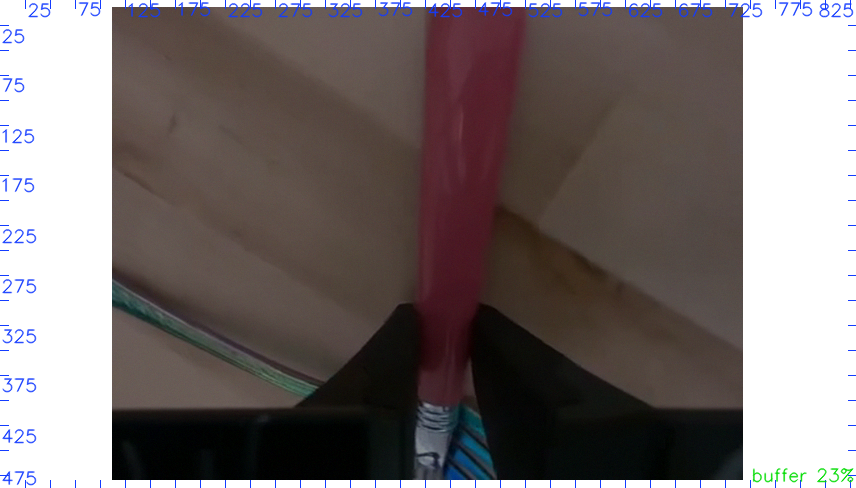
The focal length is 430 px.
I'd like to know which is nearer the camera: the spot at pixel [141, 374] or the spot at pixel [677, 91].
spot at pixel [677, 91]
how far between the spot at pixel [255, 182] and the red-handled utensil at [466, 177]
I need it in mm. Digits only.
47
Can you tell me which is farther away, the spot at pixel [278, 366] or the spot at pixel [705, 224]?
spot at pixel [278, 366]
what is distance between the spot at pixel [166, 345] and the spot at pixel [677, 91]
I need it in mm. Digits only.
128
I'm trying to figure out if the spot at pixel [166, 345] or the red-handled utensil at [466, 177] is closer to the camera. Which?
red-handled utensil at [466, 177]
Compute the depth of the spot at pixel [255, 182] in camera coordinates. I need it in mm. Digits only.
92
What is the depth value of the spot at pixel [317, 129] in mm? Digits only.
88
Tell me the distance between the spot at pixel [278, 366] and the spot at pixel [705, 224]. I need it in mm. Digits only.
98
